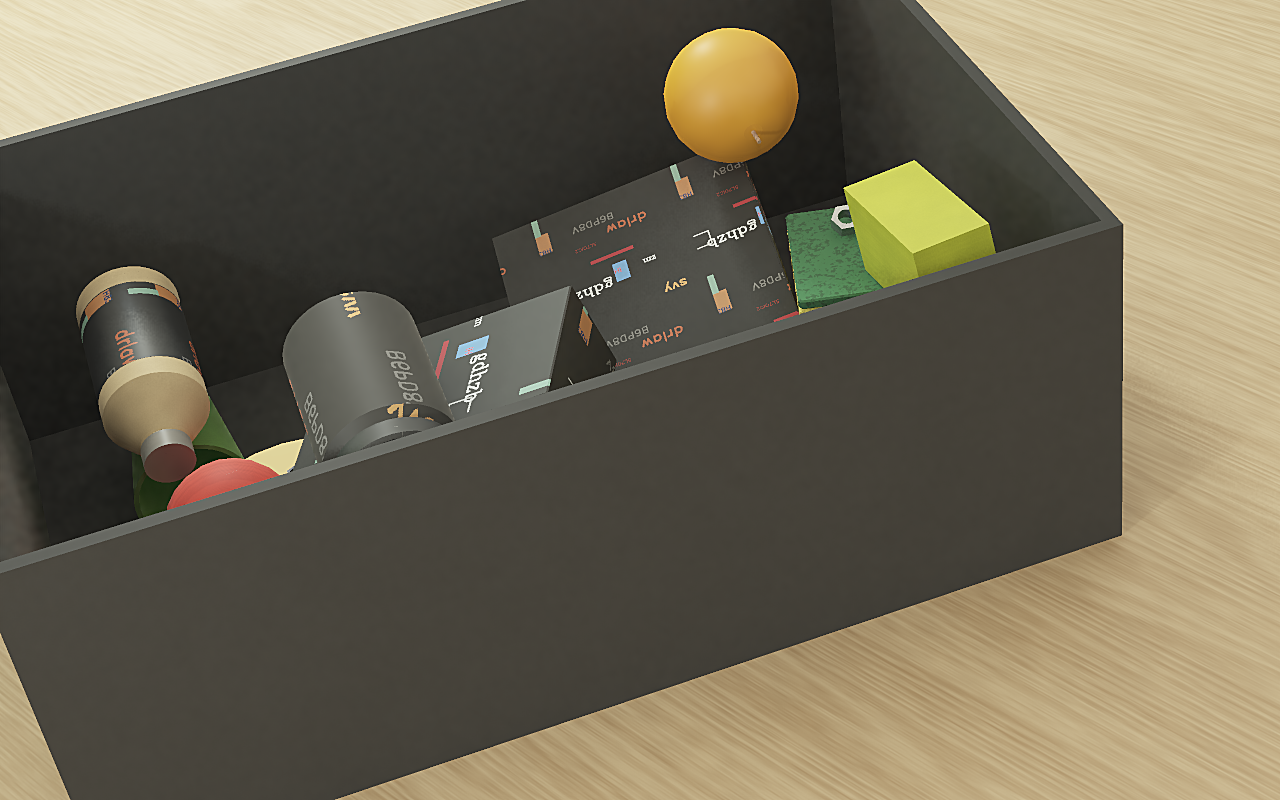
Prompt: Tell me how far into the scene the block at <913, 225> sits, measured from the camera.
Response: The camera is 4.2 ft from the block at <913, 225>.

Prompt: quick q: the nut at <839, 225> under 10 ft from the cam? Yes or no?
Response: Yes.

Prompt: how far between the block at <913, 225> and the bottle at <144, 368>
Response: 1.5 ft

Prompt: How far is the bottle at <144, 368> from me, looking through this camera?
Response: Roughly 4.5 ft.

Prompt: Please compute the straight-line distance between the spot at pixel <507, 551> and the nut at <839, 225>.
Response: It's about 1.0 ft.

